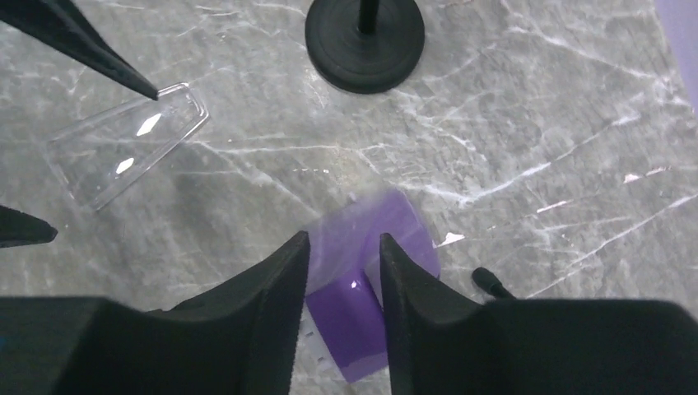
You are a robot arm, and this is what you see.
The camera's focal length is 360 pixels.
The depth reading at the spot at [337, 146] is 342 mm.
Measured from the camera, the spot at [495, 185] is 350 mm away.
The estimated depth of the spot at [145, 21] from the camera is 338 mm.
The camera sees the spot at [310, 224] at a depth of 334 mm.
